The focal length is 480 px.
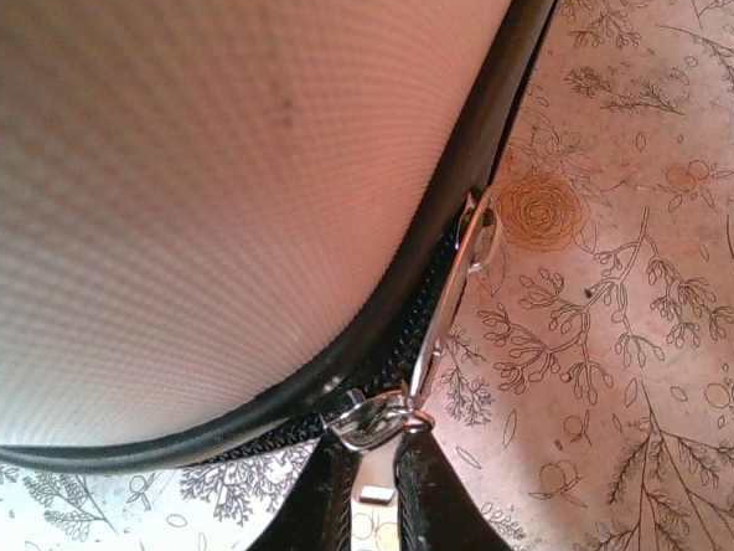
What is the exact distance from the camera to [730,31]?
0.792 feet

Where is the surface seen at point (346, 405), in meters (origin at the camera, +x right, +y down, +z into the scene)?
(-0.004, 0.025, 0.093)

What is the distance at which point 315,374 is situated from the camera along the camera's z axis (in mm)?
89

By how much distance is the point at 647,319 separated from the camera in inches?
7.38

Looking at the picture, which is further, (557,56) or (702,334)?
(557,56)

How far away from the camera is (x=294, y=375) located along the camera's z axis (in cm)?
8.8

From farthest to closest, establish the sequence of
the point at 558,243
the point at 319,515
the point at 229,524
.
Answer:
the point at 558,243 > the point at 229,524 > the point at 319,515

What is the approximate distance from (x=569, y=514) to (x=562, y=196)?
126 millimetres

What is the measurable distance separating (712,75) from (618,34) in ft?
0.16

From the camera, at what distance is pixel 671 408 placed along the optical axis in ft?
0.57

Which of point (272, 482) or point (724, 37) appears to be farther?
point (724, 37)

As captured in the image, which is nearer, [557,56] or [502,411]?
[502,411]

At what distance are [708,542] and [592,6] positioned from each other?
24.6cm

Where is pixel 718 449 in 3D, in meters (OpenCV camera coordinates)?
(0.125, 0.062, 0.168)

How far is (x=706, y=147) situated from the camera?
8.52 inches

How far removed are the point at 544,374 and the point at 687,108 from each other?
147 millimetres

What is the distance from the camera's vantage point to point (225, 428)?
84 millimetres

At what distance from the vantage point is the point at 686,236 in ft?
0.66

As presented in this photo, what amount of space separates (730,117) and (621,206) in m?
0.07

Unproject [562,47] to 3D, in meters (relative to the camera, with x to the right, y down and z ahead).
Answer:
(0.097, -0.113, 0.242)

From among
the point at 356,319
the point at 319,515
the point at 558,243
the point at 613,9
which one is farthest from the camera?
the point at 613,9

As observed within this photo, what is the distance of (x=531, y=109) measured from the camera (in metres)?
0.23

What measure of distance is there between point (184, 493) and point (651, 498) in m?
0.16
